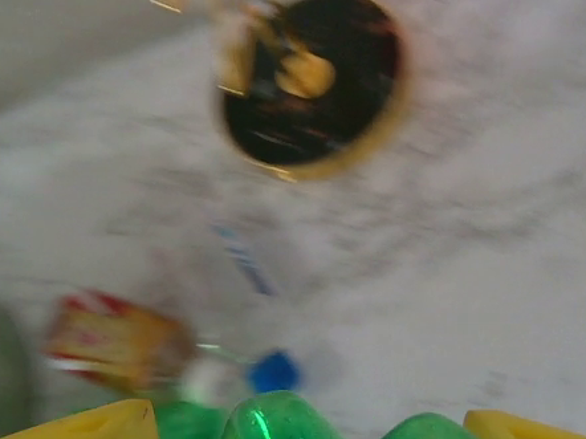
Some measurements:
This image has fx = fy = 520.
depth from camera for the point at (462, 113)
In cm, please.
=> Along the camera's viewing axis, the point at (462, 113) is 36cm out.
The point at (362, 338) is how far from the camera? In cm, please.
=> The range from the camera to the point at (362, 338) is 34cm.
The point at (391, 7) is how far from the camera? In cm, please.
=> The depth of the point at (391, 7) is 41cm.
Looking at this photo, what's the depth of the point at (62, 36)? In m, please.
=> From the viewpoint of this photo, the point at (62, 36) is 0.50m away.
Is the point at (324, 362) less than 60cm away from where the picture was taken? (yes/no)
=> yes
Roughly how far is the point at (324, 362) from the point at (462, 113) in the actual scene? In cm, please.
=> From the point at (324, 362) to the point at (462, 113) it is 20cm.
